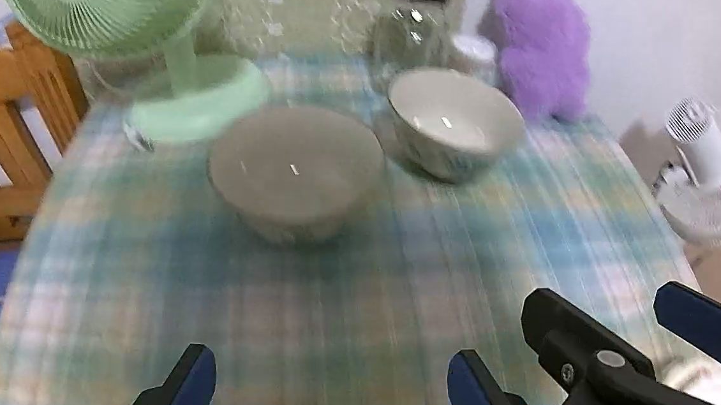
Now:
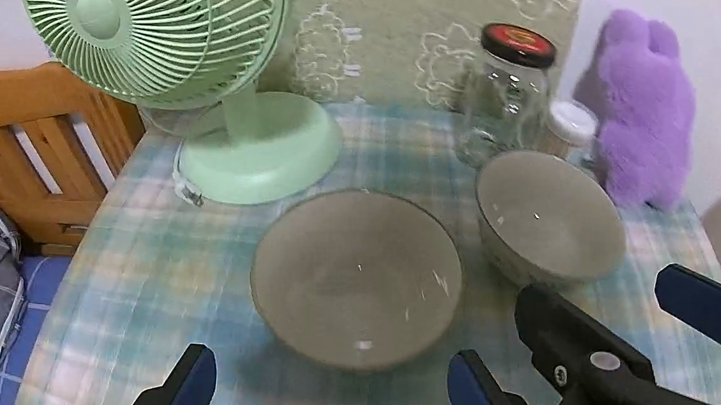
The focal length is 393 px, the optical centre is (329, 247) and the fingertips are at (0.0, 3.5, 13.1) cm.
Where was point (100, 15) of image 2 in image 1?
out of view
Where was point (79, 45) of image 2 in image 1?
[54, 4]
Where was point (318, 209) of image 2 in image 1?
[258, 121]
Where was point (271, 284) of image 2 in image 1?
[225, 172]
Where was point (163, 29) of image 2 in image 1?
out of view
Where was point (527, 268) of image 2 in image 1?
[441, 149]
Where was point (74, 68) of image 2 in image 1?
[46, 26]
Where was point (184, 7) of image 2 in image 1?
out of view
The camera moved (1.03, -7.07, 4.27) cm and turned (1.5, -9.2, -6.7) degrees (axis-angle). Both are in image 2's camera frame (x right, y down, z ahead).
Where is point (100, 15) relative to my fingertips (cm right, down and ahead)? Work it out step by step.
Same point in image 1: out of view, so can't triangulate
Depth ≈ 17.2 cm
Right of the camera ≈ -13.5 cm
Down from the camera ≈ -13.6 cm
From the fingertips = (right, down, depth) − fingertips = (-13.5, -13.6, 17.2) − (0.0, 3.5, 13.1) = (-13.5, -17.1, 4.1) cm
Is that point where the fingertips would close? no
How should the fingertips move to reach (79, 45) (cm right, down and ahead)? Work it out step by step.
Same point in image 1: (54, 4)
Lens distortion: too large to triangulate
Depth ≈ 20.0 cm
Right of the camera ≈ -16.9 cm
Down from the camera ≈ -13.7 cm
From the fingertips = (right, down, depth) − fingertips = (-16.9, -13.7, 20.0) − (0.0, 3.5, 13.1) = (-16.9, -17.2, 6.9) cm
Is that point where the fingertips would close? no
